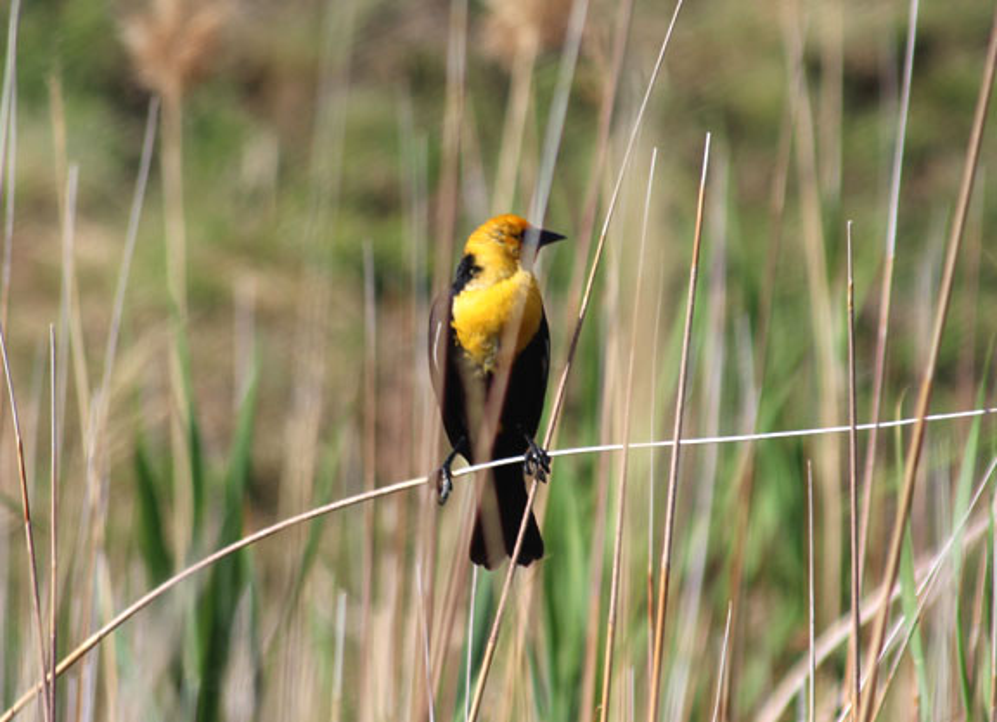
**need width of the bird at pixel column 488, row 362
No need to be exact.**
8 cm

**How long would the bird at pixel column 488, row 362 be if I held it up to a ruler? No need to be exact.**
24 cm

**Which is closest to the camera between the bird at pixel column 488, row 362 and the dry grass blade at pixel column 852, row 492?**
the dry grass blade

